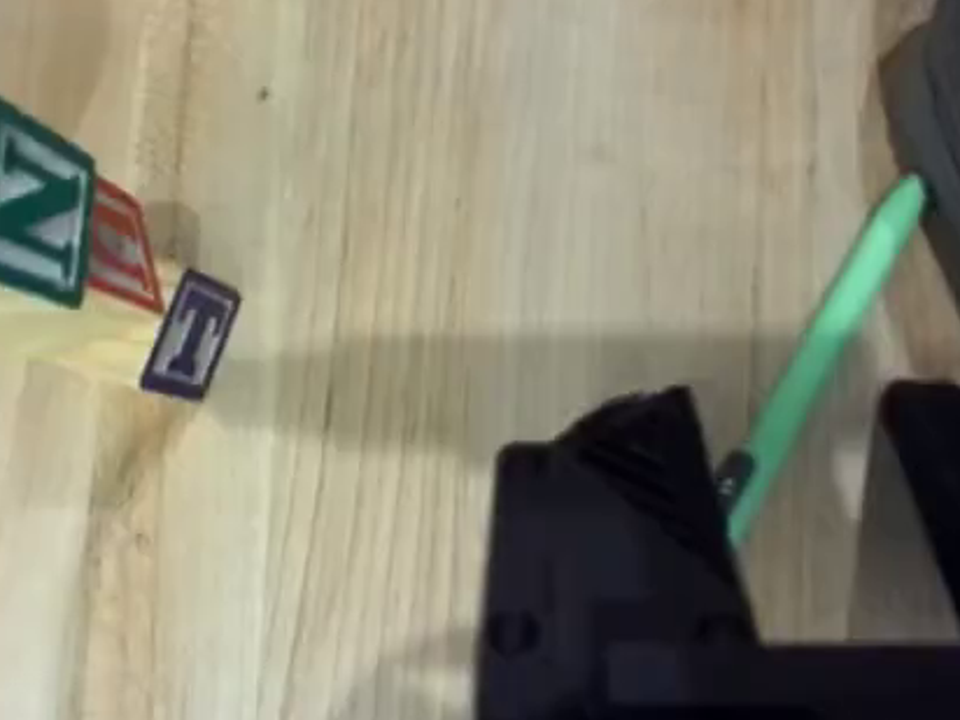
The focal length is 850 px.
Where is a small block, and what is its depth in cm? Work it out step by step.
Pixel: (189, 348)
Endpoints: (169, 395), (216, 280)
Span in the image = sqrt((216 - 169)^2 + (395 - 280)^2) = 124 px
Real span: about 2.9 cm
Depth = focal length * real span / span in the image = 850 * 2.9 / 124 = 19.9 cm
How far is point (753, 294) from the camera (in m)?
0.21
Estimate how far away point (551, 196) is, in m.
0.22
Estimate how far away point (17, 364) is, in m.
0.22
